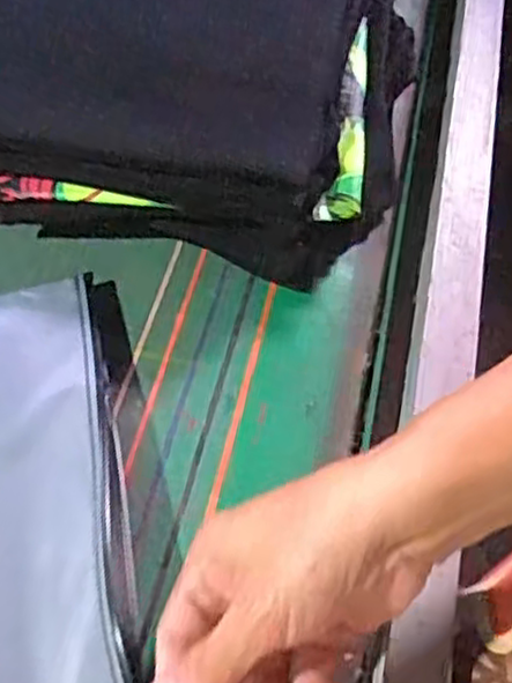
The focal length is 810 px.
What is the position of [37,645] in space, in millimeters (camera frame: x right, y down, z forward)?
(-88, 122, 364)

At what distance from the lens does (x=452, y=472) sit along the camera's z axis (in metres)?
0.309

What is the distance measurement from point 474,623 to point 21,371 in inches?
9.99

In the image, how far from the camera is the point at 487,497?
1.043 ft

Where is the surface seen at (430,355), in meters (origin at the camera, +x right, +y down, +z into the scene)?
(0.099, 0.007, 0.460)

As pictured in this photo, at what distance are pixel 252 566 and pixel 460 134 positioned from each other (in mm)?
342

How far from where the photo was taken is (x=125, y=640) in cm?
36.2

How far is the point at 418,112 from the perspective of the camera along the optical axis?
527 mm

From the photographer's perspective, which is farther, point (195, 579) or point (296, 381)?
point (296, 381)

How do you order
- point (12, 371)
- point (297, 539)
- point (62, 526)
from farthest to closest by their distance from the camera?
point (12, 371)
point (62, 526)
point (297, 539)

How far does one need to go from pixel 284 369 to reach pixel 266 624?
16.2 centimetres

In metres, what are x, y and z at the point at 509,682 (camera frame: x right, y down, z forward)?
(0.111, 0.146, 0.374)

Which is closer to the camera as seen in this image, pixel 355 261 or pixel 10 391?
pixel 10 391

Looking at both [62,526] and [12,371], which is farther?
[12,371]

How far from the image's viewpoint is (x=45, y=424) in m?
0.411

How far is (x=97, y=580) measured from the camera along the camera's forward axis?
1.220 ft

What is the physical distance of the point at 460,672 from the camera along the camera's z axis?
0.400 m

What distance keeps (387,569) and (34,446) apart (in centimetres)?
18.2

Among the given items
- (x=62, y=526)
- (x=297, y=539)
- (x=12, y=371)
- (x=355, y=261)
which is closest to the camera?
(x=297, y=539)

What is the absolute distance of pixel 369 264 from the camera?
48.9 centimetres

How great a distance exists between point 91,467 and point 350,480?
0.135 meters

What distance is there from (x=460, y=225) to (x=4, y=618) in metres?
0.328

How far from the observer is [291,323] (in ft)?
1.521
